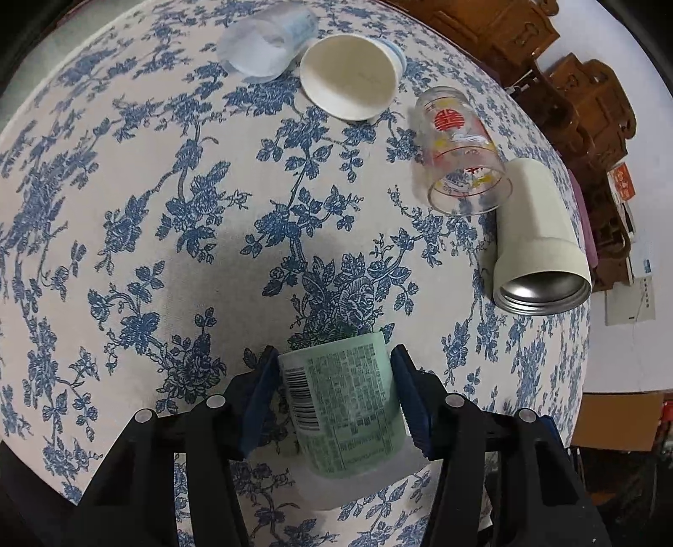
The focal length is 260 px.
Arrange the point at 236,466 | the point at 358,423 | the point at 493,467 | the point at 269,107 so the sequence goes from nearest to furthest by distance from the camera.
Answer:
the point at 358,423, the point at 236,466, the point at 269,107, the point at 493,467

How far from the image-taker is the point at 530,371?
0.701 feet

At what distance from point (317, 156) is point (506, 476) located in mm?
185

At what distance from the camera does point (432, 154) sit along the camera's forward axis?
0.510 feet

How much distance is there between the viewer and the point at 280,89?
0.494 ft

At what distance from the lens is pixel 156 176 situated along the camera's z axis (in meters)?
0.11

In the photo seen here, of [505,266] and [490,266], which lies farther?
[490,266]

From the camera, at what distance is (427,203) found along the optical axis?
183 millimetres

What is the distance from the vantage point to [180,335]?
110mm

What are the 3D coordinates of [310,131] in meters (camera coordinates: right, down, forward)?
(-0.018, -0.108, 0.156)

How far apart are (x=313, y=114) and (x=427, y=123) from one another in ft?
0.29

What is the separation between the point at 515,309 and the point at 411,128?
192 millimetres

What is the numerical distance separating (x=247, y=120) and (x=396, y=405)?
0.609 ft

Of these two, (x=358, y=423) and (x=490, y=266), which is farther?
(x=490, y=266)

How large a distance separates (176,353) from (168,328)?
13mm

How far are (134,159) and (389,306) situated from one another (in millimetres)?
187

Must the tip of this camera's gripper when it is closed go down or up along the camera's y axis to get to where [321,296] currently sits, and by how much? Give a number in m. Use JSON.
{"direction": "up", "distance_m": 0.029}

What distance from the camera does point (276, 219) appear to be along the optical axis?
0.453ft

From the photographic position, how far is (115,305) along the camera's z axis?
3.85 inches

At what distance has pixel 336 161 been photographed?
159 millimetres

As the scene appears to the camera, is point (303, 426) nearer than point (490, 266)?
Yes

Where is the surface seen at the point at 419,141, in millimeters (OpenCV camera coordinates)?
(74, -128, 195)

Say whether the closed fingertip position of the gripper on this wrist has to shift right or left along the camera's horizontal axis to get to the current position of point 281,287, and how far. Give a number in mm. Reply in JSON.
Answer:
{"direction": "left", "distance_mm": 28}

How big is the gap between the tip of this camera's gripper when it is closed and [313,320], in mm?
21

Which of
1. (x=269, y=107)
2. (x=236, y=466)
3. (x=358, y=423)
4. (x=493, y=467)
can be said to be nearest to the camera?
(x=358, y=423)

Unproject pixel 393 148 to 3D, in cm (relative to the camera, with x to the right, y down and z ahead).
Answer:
(4.5, -10.8, 18.1)

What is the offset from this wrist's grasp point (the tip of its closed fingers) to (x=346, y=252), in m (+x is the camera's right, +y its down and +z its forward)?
(0.006, -0.054, 0.020)
